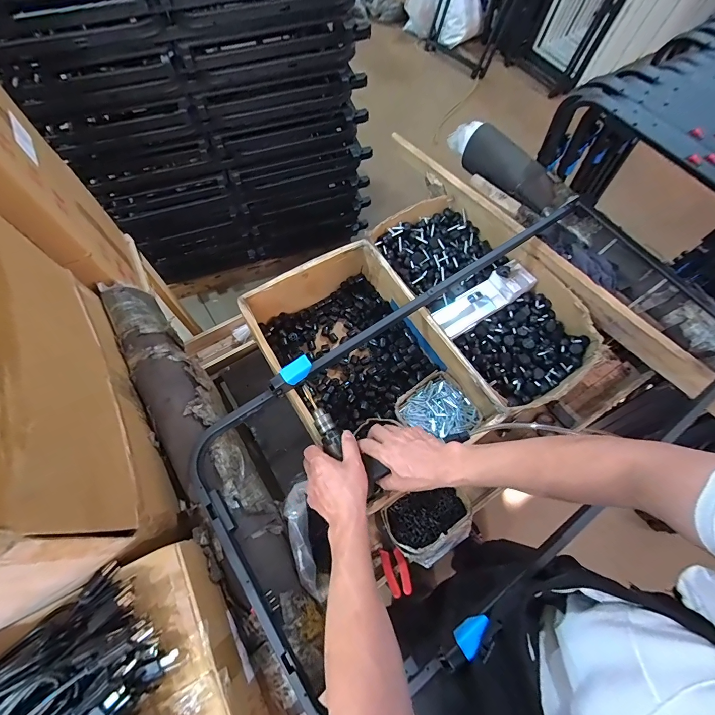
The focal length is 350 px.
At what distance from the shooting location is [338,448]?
0.59 metres

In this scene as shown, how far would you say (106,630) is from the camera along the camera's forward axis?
0.44 meters

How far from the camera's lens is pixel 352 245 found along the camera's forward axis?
2.746ft

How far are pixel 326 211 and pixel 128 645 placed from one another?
155.5 cm

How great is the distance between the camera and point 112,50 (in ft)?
3.08

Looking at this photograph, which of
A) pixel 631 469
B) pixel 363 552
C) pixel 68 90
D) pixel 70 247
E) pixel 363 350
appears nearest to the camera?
pixel 631 469

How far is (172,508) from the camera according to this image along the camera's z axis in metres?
0.62

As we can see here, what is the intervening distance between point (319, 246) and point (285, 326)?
3.186ft

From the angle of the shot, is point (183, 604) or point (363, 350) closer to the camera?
point (183, 604)

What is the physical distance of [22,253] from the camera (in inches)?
21.20

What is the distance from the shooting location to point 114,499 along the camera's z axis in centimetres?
47.1

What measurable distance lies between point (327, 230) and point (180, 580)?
1510 millimetres

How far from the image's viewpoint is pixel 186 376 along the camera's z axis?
2.263 ft

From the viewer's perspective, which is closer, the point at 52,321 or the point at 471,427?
the point at 52,321

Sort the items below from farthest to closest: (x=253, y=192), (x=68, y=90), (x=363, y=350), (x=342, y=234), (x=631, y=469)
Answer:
(x=342, y=234) > (x=253, y=192) > (x=68, y=90) > (x=363, y=350) > (x=631, y=469)

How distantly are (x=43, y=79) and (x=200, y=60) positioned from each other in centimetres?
43.8

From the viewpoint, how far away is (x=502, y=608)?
46.4 cm

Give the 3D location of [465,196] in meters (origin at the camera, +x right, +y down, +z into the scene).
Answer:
(0.289, -0.429, 0.941)

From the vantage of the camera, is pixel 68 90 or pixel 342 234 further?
pixel 342 234

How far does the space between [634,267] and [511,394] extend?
39.7cm

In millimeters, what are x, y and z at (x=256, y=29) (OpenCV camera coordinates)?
(-276, -894, 960)

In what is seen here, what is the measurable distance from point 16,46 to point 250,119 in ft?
1.86

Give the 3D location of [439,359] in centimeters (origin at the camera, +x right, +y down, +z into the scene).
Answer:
(19.2, 0.5, 82.6)
